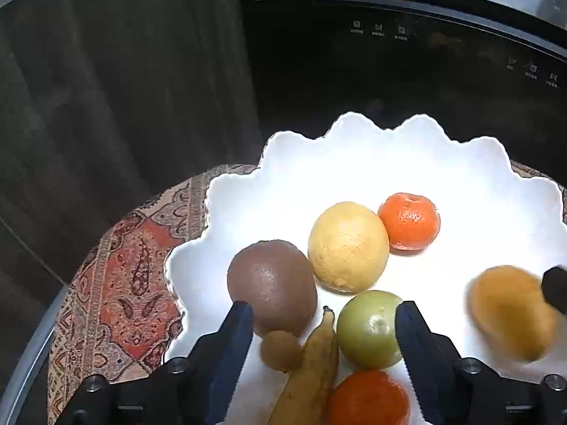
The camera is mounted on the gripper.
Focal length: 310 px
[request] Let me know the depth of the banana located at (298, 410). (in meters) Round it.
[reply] Approx. 0.13 m.
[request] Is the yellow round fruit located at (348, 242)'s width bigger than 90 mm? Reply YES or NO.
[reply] NO.
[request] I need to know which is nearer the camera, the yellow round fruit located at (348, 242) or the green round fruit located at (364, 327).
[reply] The green round fruit.
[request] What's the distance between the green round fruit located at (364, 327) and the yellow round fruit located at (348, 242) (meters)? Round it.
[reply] Approx. 0.05 m.
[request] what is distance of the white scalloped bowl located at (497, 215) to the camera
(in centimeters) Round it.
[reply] Approx. 22 cm.
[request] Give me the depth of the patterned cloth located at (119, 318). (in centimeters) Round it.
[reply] Approx. 21 cm.
